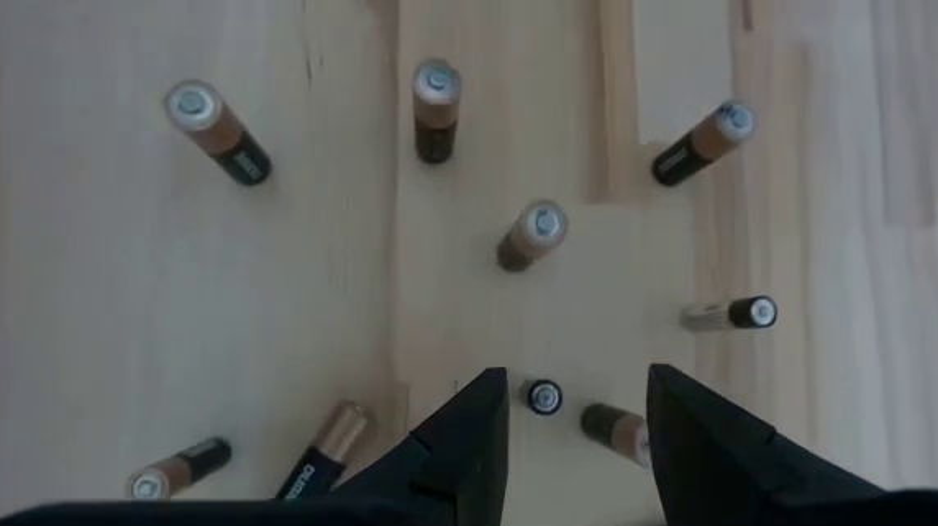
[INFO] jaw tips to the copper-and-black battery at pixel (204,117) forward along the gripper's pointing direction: 47 millimeters
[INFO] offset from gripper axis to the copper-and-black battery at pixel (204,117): left by 90 millimeters / up by 52 millimeters
